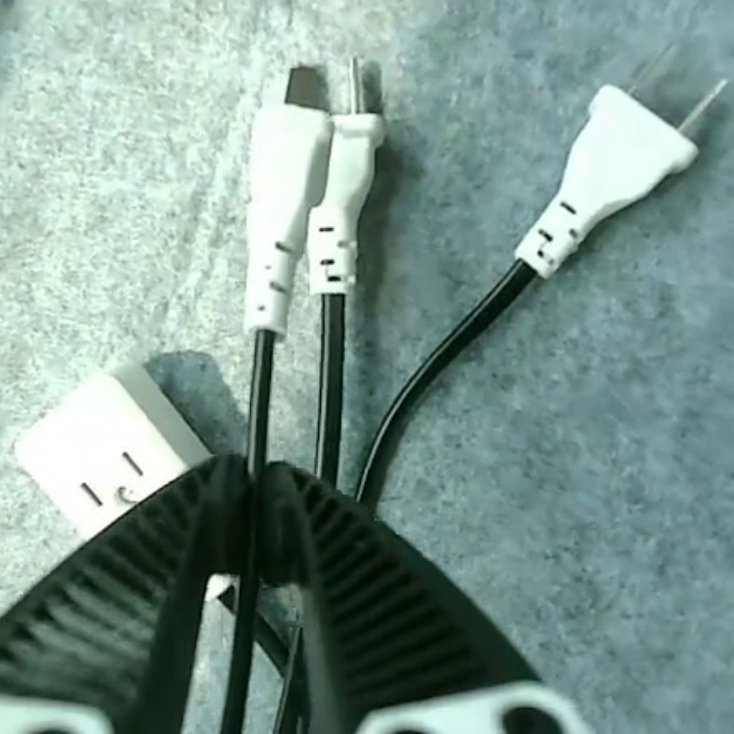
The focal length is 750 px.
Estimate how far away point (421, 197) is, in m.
0.177
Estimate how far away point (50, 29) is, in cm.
19.5
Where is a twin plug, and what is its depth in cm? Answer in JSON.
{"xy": [342, 193], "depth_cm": 17.3}
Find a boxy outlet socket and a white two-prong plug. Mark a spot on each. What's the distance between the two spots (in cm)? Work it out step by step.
Boxy outlet socket: pixel (99, 450), depth ~ 16.8 cm
White two-prong plug: pixel (285, 187), depth ~ 17.3 cm
Offset in the image plane ~ 7.3 cm
Depth offset = 17.3 - 16.8 = 0.5 cm
Total distance = sqrt(offset in the image plane**2 + depth offset**2) = sqrt(7.3**2 + 0.5**2) = 7.3 cm
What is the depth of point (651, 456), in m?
0.170
